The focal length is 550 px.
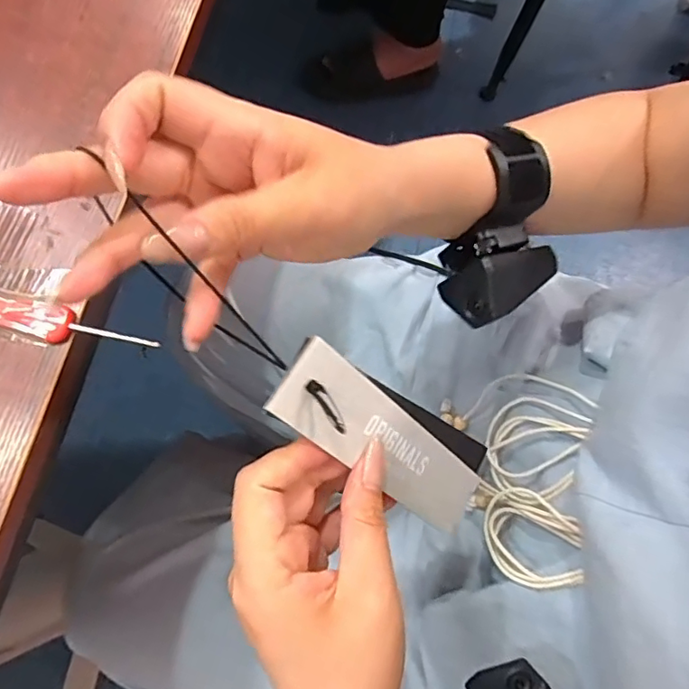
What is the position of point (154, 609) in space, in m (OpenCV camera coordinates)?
(-0.137, 0.186, 0.404)

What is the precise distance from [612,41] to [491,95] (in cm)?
36.7

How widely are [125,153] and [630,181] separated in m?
0.26

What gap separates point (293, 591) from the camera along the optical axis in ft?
0.64

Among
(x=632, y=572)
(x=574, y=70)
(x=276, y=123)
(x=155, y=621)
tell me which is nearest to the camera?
(x=276, y=123)

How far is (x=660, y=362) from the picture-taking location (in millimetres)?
232

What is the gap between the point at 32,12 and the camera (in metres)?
0.28

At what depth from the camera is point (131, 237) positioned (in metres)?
0.18

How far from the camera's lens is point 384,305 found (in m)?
0.44

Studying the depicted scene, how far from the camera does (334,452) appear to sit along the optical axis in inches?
8.45

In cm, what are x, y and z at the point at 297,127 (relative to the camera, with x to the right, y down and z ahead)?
(-1.7, -7.9, 19.1)

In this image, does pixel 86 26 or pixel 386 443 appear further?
pixel 86 26

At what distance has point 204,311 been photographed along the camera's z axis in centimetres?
19.2

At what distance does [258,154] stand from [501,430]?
0.24m

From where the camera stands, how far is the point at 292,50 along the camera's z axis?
103.4 centimetres

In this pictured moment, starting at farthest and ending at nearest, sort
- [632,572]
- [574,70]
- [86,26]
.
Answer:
[574,70], [86,26], [632,572]

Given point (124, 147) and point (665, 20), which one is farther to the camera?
point (665, 20)

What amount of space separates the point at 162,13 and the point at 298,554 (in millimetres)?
275

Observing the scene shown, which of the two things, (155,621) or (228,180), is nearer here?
(228,180)

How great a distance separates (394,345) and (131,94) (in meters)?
0.30

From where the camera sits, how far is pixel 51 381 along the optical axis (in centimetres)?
22.7

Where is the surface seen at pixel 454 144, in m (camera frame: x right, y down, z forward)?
(0.051, -0.095, 0.254)

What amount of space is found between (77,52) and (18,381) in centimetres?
17.2
